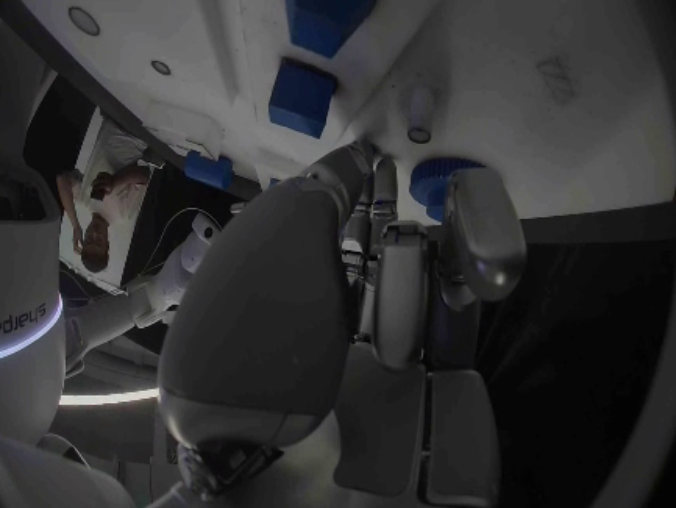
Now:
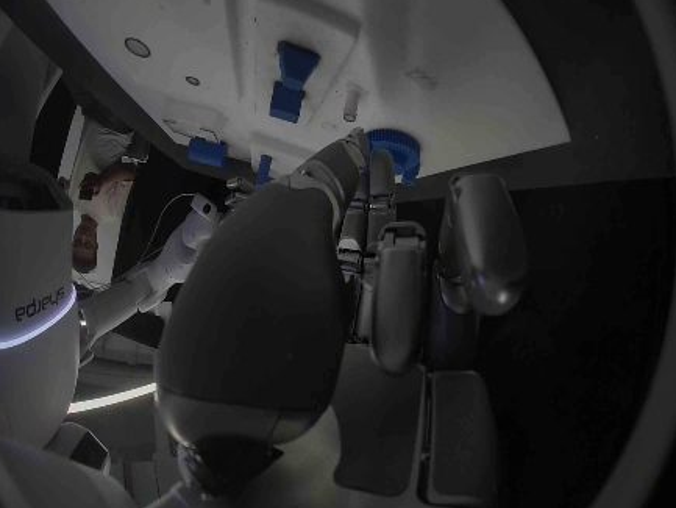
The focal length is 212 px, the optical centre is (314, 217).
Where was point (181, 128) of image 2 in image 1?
[168, 138]
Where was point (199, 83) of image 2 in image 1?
[170, 72]
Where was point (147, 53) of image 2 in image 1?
[96, 30]
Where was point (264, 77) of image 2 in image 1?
[261, 50]
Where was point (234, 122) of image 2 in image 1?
[234, 133]
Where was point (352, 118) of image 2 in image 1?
[424, 135]
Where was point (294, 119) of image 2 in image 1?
[313, 130]
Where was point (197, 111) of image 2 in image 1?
[183, 116]
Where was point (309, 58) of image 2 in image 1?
out of view
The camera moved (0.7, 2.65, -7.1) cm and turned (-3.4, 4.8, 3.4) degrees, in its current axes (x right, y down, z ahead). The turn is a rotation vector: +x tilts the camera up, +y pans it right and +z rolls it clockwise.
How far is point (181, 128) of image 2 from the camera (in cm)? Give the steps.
Match in image 1: (168, 138)
Lens distortion: too large to triangulate
Depth ≈ 22.3 cm
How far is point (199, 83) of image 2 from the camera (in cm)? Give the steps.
Match in image 1: (170, 72)
Lens distortion: too large to triangulate
Depth ≈ 15.0 cm
